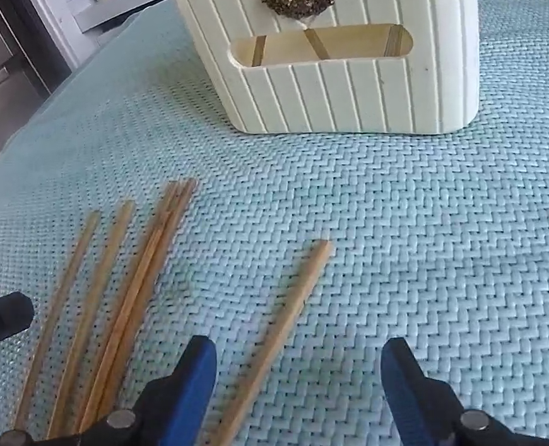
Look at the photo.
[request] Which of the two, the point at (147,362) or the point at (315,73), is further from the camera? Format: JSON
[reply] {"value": "point at (315,73)"}
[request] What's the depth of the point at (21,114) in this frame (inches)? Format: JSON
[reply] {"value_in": 35.8}
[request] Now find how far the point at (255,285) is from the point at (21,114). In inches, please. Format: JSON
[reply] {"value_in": 42.9}
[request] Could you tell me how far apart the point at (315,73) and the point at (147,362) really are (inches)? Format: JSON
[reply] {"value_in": 6.3}
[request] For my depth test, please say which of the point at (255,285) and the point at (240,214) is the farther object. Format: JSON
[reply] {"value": "point at (240,214)"}
